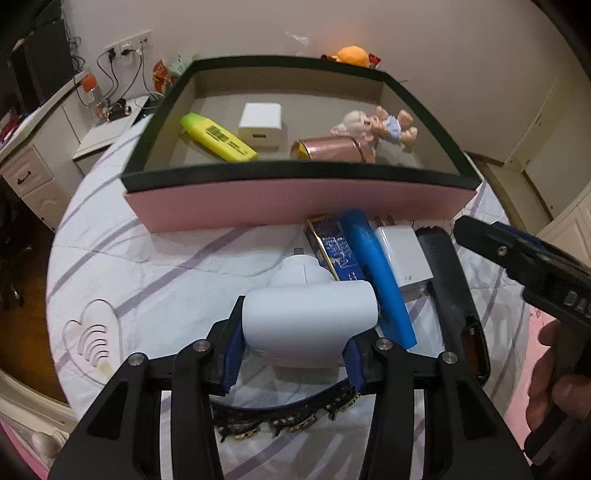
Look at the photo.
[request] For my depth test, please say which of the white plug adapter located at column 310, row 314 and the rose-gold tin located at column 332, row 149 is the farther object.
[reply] rose-gold tin
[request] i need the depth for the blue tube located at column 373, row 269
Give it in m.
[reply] 0.14
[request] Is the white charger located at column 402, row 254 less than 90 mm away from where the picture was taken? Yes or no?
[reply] no
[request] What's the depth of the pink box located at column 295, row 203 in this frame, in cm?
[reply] 15
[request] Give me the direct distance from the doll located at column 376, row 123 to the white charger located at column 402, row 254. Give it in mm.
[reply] 126
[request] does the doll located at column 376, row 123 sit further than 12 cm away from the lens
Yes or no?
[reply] yes
